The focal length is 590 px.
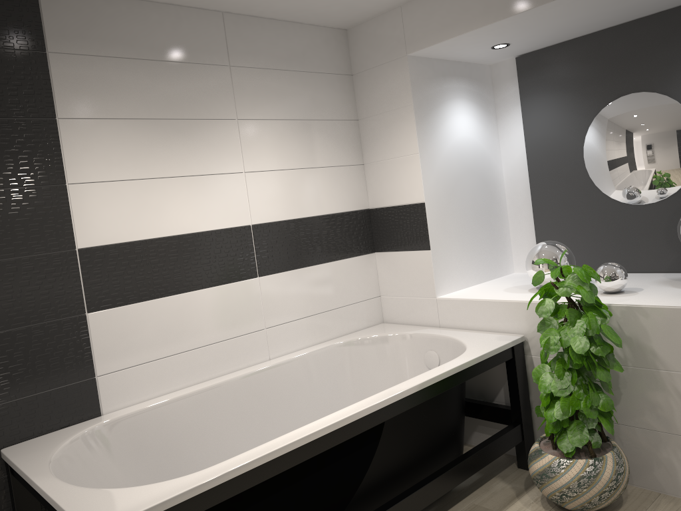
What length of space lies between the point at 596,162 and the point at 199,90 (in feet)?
7.43

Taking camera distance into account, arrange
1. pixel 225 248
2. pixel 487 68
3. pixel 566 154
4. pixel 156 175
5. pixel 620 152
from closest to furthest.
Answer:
1. pixel 156 175
2. pixel 225 248
3. pixel 620 152
4. pixel 566 154
5. pixel 487 68

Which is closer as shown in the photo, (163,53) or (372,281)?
(163,53)

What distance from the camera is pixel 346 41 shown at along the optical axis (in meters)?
3.66

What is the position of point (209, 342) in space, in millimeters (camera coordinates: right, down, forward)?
(-652, 527, 2925)

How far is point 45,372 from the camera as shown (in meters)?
2.42

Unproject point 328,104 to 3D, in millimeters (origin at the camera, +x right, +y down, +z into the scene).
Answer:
(-74, -786, 3532)

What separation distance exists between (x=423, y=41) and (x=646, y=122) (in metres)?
1.28

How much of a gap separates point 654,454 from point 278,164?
2305 mm

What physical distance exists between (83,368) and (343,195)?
1.74 meters

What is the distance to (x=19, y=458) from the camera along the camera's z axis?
7.12 feet

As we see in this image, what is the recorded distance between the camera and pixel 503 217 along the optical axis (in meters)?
3.92

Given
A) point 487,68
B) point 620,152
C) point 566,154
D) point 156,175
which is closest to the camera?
point 156,175

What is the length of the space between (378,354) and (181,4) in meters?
2.15

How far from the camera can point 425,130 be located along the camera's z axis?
3.42m

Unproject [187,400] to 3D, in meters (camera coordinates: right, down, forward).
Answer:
(-0.71, 0.76, 2.73)

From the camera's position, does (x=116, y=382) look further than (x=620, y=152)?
No

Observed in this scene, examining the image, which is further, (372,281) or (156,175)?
(372,281)

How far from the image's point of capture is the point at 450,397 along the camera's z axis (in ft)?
8.96

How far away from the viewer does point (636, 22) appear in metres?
3.20

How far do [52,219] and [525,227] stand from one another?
2804 mm

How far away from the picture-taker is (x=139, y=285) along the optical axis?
2.70 metres

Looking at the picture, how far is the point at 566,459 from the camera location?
248 centimetres
